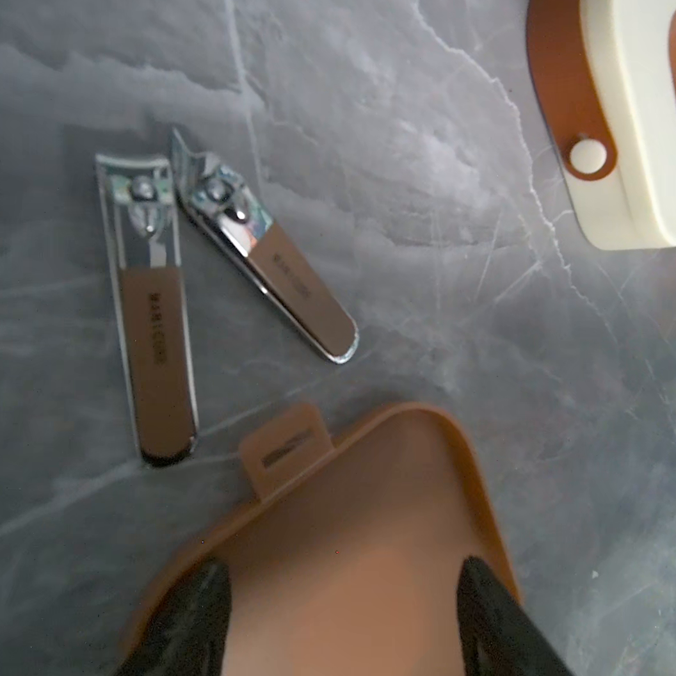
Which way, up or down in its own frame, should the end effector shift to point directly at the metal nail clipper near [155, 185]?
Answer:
up
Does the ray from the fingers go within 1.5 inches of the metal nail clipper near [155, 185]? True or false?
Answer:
false
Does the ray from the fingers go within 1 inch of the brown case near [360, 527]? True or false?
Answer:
true
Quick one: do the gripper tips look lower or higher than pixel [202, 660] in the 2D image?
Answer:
higher
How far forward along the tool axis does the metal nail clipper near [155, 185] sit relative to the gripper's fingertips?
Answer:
2.0 centimetres
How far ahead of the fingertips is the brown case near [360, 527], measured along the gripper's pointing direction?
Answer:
2.2 centimetres
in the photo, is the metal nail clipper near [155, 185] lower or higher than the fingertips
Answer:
higher
